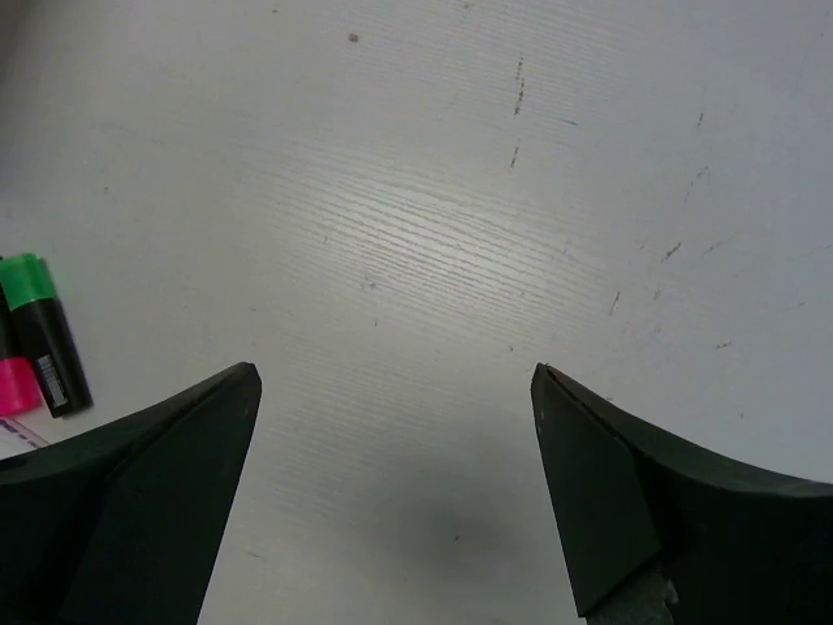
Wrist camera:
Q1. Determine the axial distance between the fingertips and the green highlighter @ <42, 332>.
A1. Close to 109 mm.

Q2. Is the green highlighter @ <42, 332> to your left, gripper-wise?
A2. Yes

